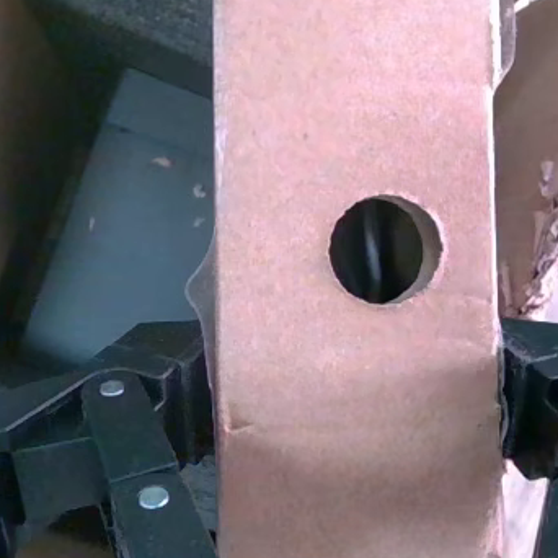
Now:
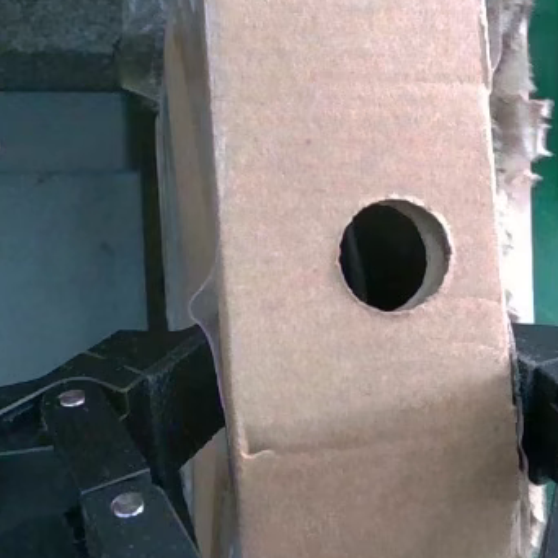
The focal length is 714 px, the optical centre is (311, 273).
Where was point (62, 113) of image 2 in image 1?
hidden
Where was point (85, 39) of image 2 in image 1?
hidden
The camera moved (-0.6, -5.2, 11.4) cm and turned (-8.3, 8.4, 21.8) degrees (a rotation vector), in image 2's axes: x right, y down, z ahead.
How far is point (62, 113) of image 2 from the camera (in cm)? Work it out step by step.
Same point in image 1: hidden, so can't triangulate
Estimated depth ≈ 35.5 cm
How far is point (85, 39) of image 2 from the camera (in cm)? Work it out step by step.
Same point in image 1: hidden, so can't triangulate
Estimated depth ≈ 28.3 cm
